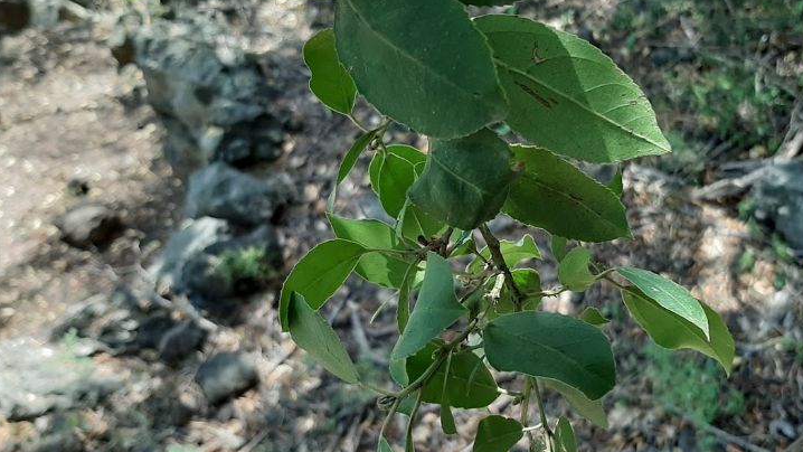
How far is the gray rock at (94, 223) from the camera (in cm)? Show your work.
Endpoints: (56, 226), (123, 226)
True size ≈ 26.3 cm
Apparent size = 123 − 56 = 67 px
Focal length ≈ 800 px
Depth = focal length × true size / apparent size = 800 × 26.3 / 67 = 314.0 cm
